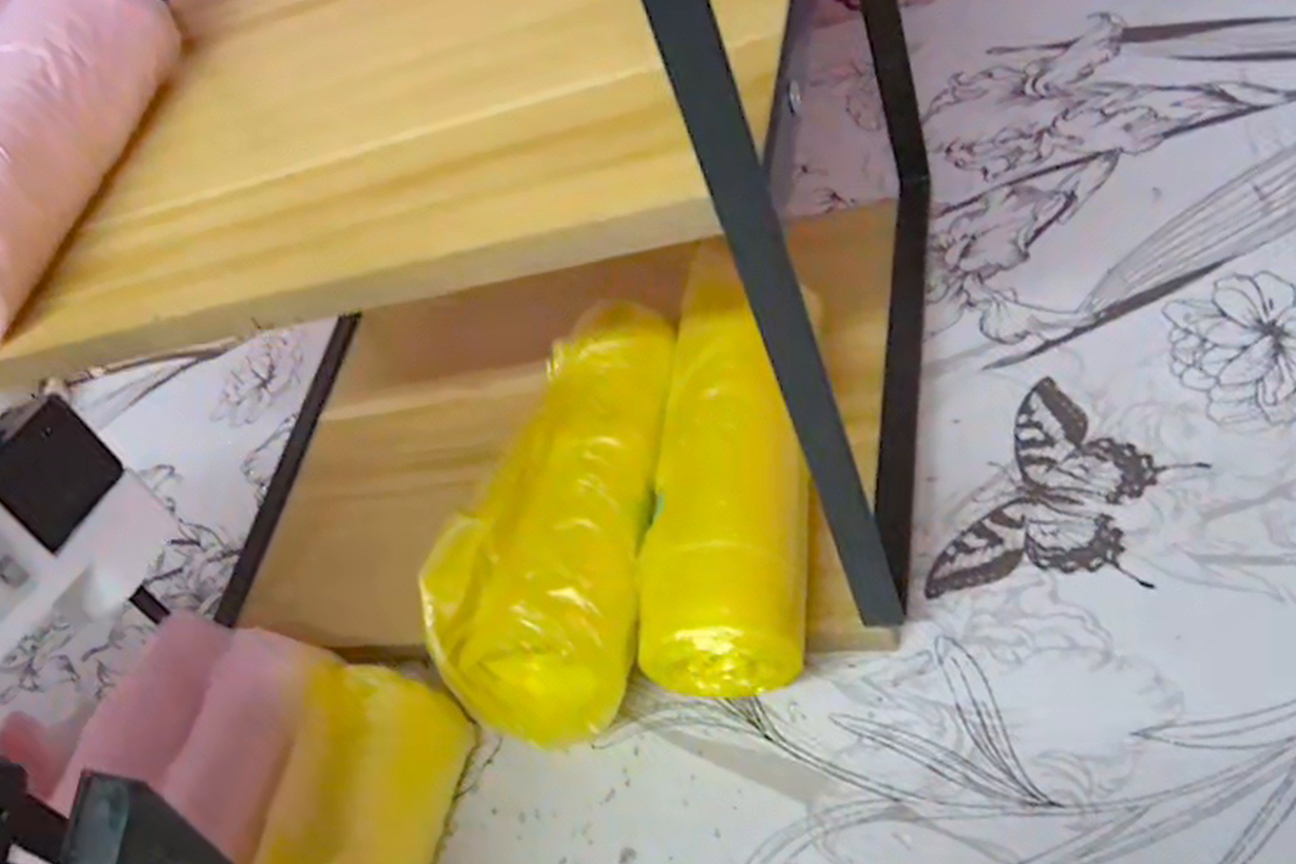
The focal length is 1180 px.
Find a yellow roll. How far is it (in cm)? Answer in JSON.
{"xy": [533, 555], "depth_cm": 37.8}
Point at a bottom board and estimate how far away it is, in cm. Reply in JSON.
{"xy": [441, 381], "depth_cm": 54.4}
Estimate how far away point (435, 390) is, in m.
0.543
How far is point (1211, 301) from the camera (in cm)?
40.6
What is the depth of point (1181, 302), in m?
0.411
